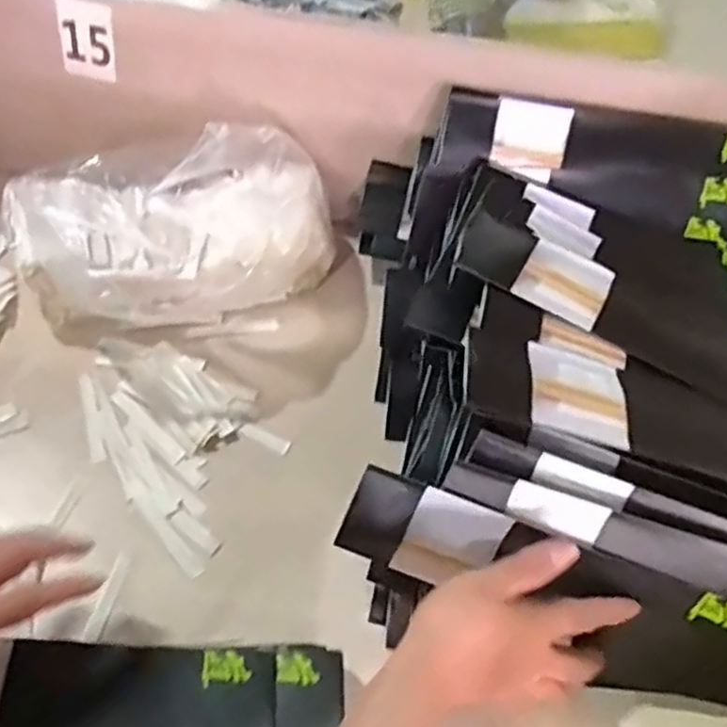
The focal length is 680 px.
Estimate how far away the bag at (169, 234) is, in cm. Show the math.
Edges: (21, 275), (325, 194)
Actual size ≈ 28.4 cm
Size in pixels = √((325 - 21)² + (275 - 194)²) = 315 px
Distance = focal length × actual size / size in pixels = 680 × 28.4 / 315 = 61.3 cm
